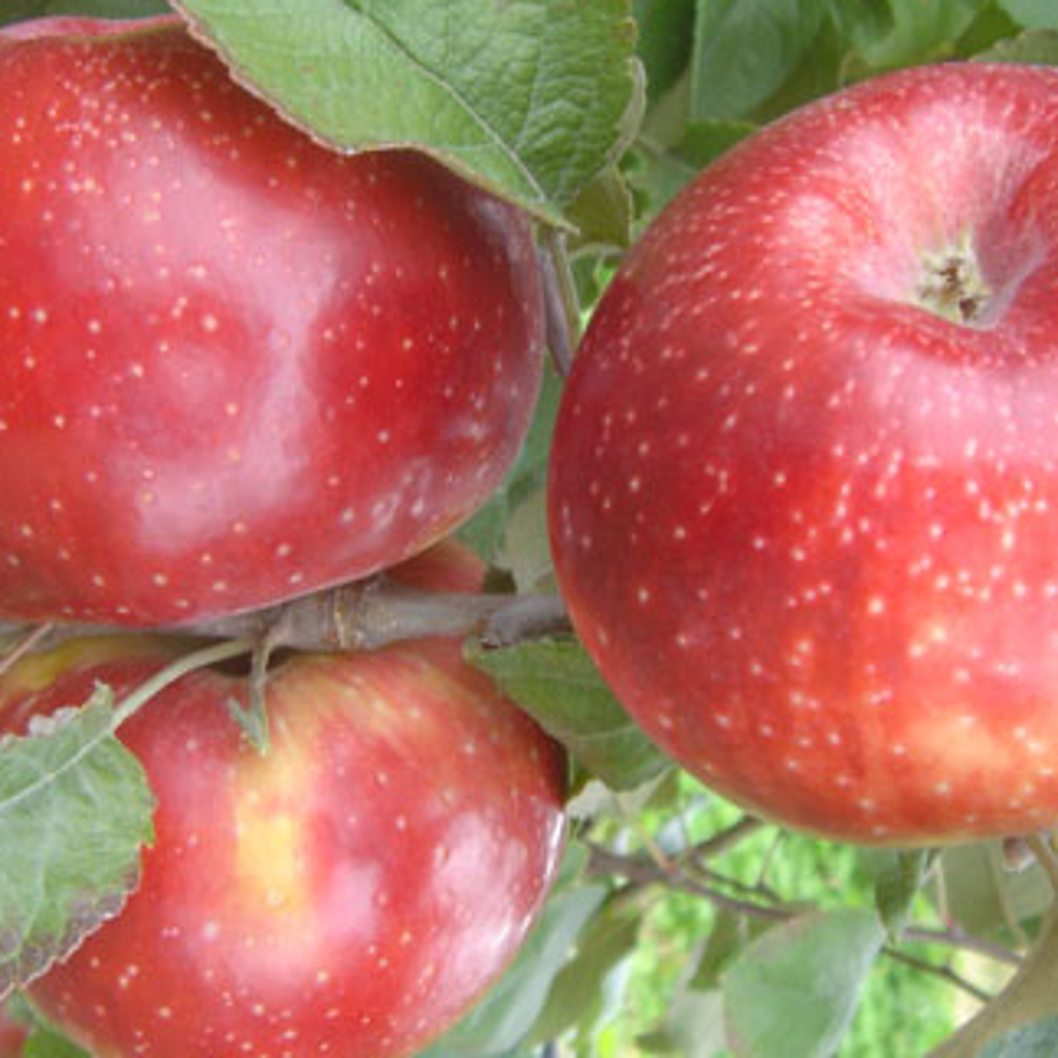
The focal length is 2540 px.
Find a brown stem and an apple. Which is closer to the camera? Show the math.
Brown stem: pixel (558, 299), depth ≈ 29.2 cm
Apple: pixel (145, 332), depth ≈ 24.8 cm
Comparison: 24.8 < 29.2
Closer: apple
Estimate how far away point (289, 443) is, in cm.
25.5
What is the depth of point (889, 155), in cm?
25.3
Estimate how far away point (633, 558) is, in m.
0.242
